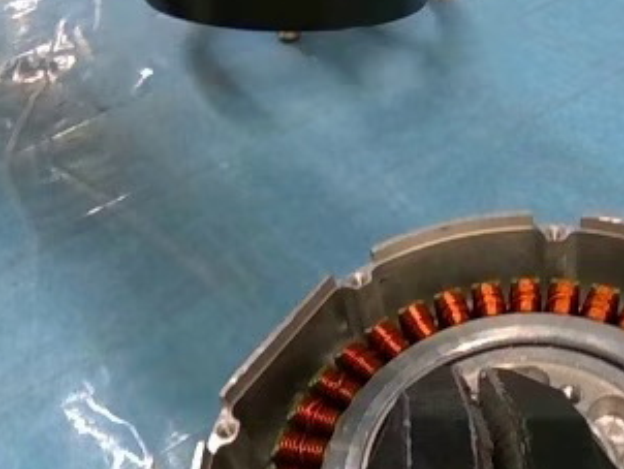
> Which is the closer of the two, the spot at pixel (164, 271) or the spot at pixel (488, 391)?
The spot at pixel (164, 271) and the spot at pixel (488, 391) differ in depth, and the closer of them is the spot at pixel (488, 391).
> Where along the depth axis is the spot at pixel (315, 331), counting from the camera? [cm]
The distance from the camera to the spot at pixel (315, 331) is 13.5 cm.
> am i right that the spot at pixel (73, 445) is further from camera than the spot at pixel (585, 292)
Yep.
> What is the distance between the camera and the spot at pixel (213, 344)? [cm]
From where the picture was taken, the spot at pixel (213, 344) is about 17.7 cm away.
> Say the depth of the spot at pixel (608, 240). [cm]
The spot at pixel (608, 240) sits 13.5 cm from the camera.
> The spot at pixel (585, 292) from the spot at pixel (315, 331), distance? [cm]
Straight-line distance, the spot at pixel (585, 292) to the spot at pixel (315, 331): 4.8 cm.
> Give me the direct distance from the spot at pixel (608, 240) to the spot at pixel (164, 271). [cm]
The distance from the spot at pixel (608, 240) to the spot at pixel (164, 271) is 10.6 cm.
